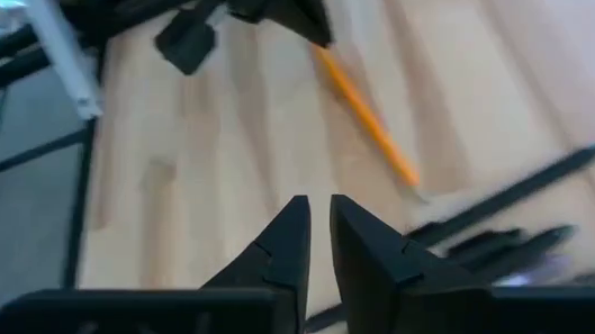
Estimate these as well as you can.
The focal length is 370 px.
Check which of point <254, 133> and point <322, 243> is farther from the camera.
Options: point <254, 133> | point <322, 243>
Answer: point <254, 133>
Point <267, 72> is how far from the camera?
Options: 32 centimeters | 80 centimeters | 21 centimeters | 51 centimeters
Answer: 32 centimeters
Of the two, point <280, 32> and point <322, 101>, which one is farther back?
Options: point <322, 101> | point <280, 32>
Answer: point <280, 32>
Not the pixel distance, the real one: how far is point <267, 72> from point <322, 101>?
Options: 1 centimeter | 4 centimeters | 7 centimeters | 2 centimeters
Answer: 7 centimeters
